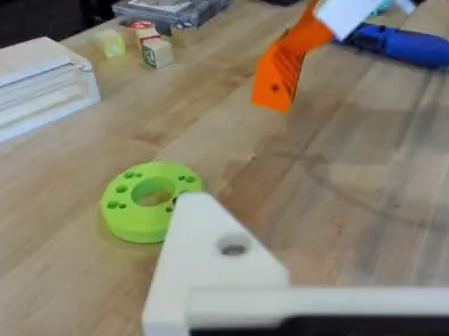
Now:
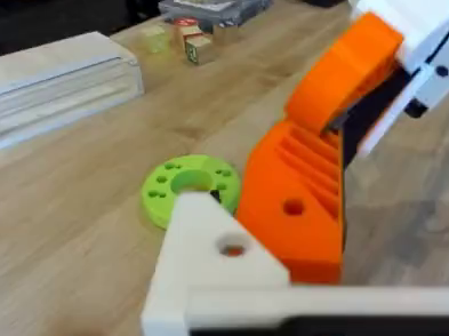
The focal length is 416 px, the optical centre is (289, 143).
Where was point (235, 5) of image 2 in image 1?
[193, 5]
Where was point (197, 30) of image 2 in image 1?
[153, 32]
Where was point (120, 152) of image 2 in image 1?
[77, 162]
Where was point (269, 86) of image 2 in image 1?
[231, 87]
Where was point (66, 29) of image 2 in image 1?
[17, 34]
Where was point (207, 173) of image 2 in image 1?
[169, 180]
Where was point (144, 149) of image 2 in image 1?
[102, 158]
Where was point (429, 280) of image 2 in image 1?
[398, 274]
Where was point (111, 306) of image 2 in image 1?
[72, 326]
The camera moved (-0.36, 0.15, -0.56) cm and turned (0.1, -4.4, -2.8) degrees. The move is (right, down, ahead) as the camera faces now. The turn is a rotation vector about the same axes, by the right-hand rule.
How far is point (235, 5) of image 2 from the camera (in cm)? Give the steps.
Same point in image 1: (193, 5)
Lens distortion: small
Without the rotation = (193, 5) rotated by (-0.1, 4.4, 2.8) degrees = (233, 4)
Shift in x = 233 - 235 = -2 px, too small to triangulate
Estimated depth ≈ 72.6 cm
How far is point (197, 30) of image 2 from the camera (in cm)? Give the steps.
Same point in image 1: (153, 32)
Lens distortion: small
Without the rotation = (153, 32) rotated by (-0.1, 4.4, 2.8) degrees = (193, 30)
Shift in x = 193 - 197 = -4 px, too small to triangulate
Estimated depth ≈ 63.8 cm
